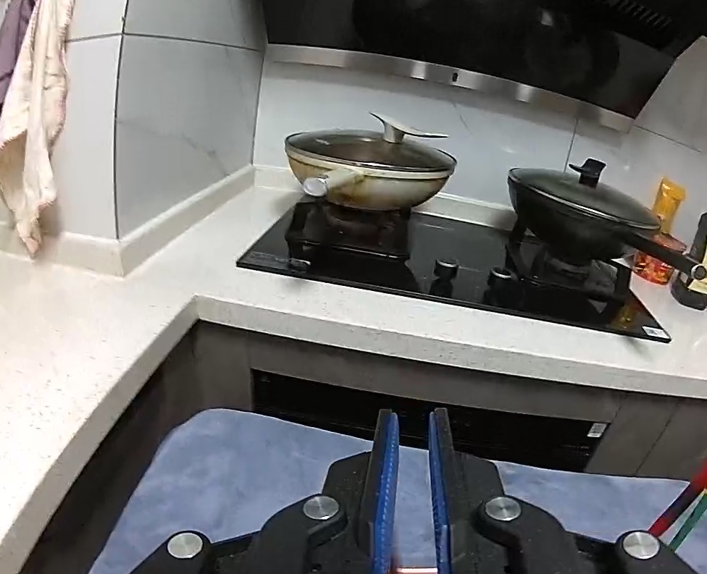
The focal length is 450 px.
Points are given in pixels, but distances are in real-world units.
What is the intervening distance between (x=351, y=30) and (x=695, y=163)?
95.4 cm

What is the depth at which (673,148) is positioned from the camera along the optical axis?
91.5cm

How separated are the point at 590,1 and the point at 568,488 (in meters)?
0.840

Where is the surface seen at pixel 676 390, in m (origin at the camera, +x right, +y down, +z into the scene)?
(0.511, 0.164, 0.560)

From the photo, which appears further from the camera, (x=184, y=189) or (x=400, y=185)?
(x=184, y=189)

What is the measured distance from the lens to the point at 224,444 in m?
0.446

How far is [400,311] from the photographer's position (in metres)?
0.632

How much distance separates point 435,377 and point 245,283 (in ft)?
1.020

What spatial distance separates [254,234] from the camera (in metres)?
0.825

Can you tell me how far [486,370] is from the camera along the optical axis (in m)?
0.588

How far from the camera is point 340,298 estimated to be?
2.115 ft

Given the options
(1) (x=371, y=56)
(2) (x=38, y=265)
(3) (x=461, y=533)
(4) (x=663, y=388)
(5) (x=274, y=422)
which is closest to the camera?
(3) (x=461, y=533)

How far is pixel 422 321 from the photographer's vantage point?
615 mm

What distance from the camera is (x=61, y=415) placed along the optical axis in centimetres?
36.2

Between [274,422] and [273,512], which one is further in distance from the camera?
[274,422]

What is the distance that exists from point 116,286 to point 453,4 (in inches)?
31.45

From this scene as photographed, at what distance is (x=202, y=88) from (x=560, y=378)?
2.602ft

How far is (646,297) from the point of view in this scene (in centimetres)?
81.2

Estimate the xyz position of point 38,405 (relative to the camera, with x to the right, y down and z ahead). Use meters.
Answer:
(-0.334, 0.116, 0.367)

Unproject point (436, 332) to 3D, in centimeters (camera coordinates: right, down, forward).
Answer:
(11.1, 6.1, 59.2)

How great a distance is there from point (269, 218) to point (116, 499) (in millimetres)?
630

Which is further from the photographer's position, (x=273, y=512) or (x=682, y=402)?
(x=682, y=402)

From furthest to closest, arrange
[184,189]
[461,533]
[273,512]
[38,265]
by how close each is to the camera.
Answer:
1. [184,189]
2. [38,265]
3. [273,512]
4. [461,533]
